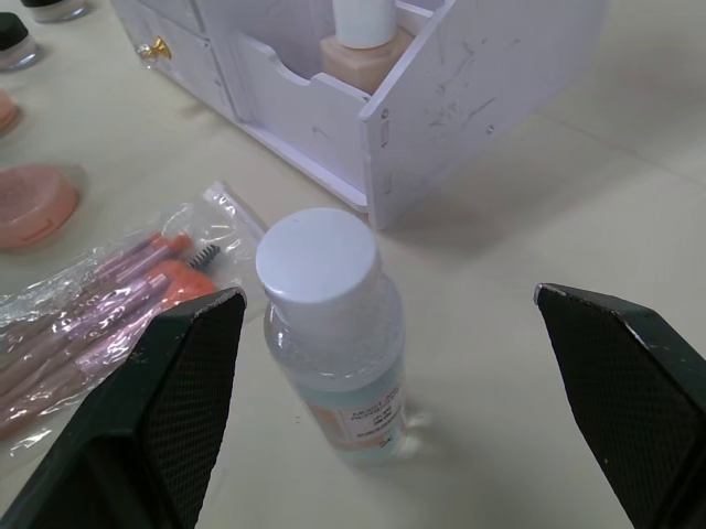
Question: What's the range from the camera to the organizer @ [485, 76]? Answer in a sentence.
Answer: The organizer @ [485, 76] is at a depth of 19.5 cm.

Question: Camera-to-pixel [617, 400] range? Answer in a sentence.
Answer: Along the camera's viewing axis, pixel [617, 400] is 7.3 cm out.

Question: Does pixel [265, 94] appear closer to the camera than pixel [573, 377] in this picture? (Y/N)
Answer: N

Question: camera to pixel [184, 254] distance pls
Answer in a sentence.
Answer: The estimated depth of pixel [184, 254] from the camera is 21.0 cm.

Question: What depth does the camera see pixel [672, 181] at? Answer in a sentence.
Answer: Relative to the camera, pixel [672, 181] sits at a depth of 20.4 cm.

Question: At what distance from the camera does pixel [586, 140] appear? Answer in a sentence.
Answer: Pixel [586, 140] is at a depth of 22.7 cm.

Question: Work out how far pixel [59, 257] is from the camera's viewpoint. Answer in a sentence.
Answer: The estimated depth of pixel [59, 257] from the camera is 22.0 cm.

